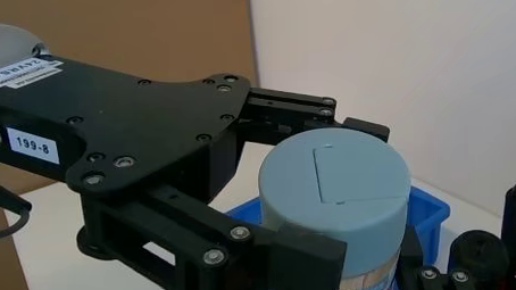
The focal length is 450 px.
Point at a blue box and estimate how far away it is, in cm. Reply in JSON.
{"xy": [427, 210], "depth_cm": 50.5}
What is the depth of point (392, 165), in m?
0.141
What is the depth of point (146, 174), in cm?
12.1
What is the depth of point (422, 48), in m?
0.597
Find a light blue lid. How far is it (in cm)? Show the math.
Location: (334, 182)
Endpoints: (272, 150), (403, 234)
Size in pixels = √((403 − 272)² + (234 − 150)²) = 156 px
True size ≈ 4.7 cm
Depth = focal length × true size ÷ size in pixels = 450 × 4.7 ÷ 156 = 13.6 cm
